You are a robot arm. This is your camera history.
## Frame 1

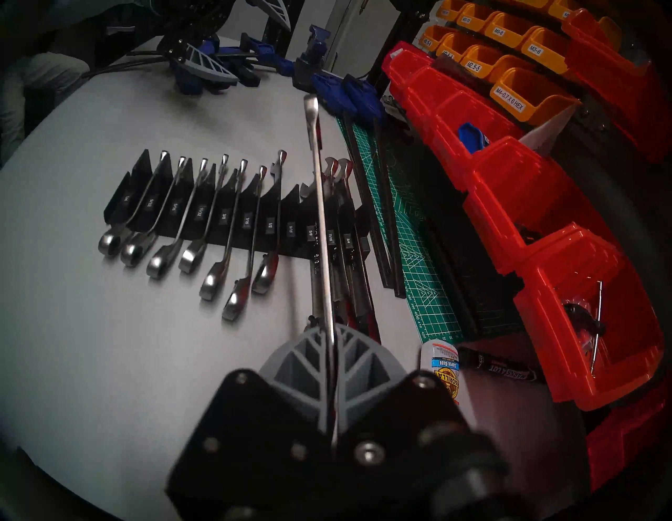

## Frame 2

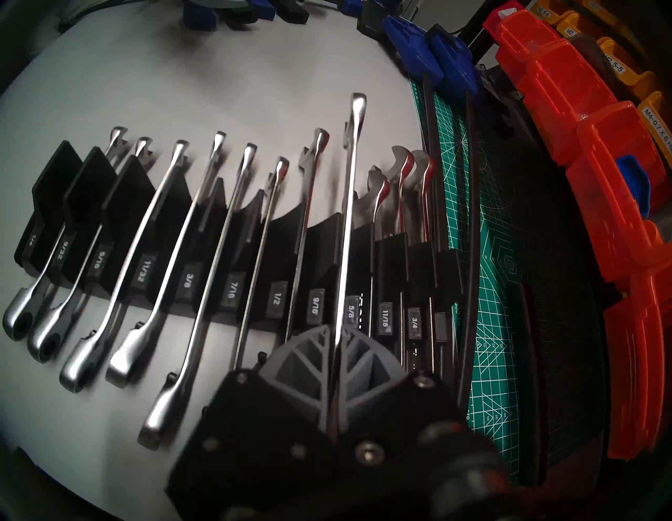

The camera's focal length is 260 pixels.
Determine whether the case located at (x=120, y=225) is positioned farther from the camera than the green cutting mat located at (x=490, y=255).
No

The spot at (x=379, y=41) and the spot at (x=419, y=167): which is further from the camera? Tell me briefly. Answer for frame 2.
The spot at (x=379, y=41) is deeper.

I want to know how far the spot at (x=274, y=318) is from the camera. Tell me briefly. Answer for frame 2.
Its depth is about 4.5 inches.

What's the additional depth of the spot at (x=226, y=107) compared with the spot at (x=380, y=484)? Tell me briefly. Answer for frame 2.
By about 5.1 inches.

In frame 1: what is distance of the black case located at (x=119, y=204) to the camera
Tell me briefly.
It's 6.7 inches away.

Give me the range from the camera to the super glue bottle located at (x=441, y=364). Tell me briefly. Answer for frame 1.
Roughly 7.8 inches from the viewpoint.

